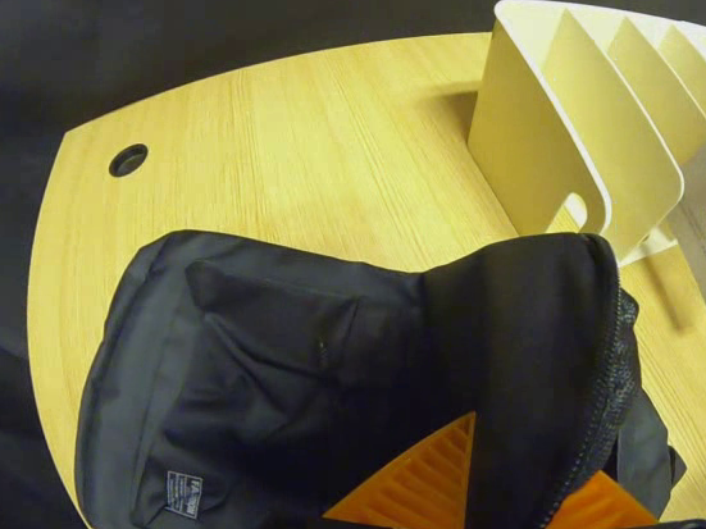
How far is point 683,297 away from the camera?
32.9 cm

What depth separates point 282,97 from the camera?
0.497 meters

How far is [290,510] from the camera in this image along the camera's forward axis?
0.239 metres

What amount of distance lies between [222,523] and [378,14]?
659 mm

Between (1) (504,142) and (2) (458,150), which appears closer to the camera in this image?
(1) (504,142)

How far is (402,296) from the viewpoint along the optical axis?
294 millimetres

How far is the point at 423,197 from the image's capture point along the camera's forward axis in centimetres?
40.7

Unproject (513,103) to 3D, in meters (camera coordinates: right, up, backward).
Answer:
(0.127, 0.158, -0.305)

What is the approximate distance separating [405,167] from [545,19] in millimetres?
229

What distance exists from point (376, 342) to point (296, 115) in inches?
13.44

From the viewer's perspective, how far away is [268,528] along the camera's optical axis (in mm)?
72

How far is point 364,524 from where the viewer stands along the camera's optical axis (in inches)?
2.89

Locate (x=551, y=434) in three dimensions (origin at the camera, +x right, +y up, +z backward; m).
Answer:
(0.047, -0.050, -0.086)

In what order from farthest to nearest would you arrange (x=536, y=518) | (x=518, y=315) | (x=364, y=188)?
1. (x=364, y=188)
2. (x=518, y=315)
3. (x=536, y=518)

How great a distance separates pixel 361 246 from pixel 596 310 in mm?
294

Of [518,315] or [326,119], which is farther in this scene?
[326,119]

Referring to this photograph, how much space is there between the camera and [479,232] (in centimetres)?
38.3

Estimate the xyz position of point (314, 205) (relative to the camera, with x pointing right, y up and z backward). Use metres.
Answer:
(-0.041, 0.066, -0.410)

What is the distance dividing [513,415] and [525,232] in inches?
11.74

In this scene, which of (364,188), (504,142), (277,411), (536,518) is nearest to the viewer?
(536,518)

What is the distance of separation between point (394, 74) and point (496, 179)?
0.253m

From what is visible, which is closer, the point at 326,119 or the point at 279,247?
the point at 279,247

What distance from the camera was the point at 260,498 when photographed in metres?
0.242
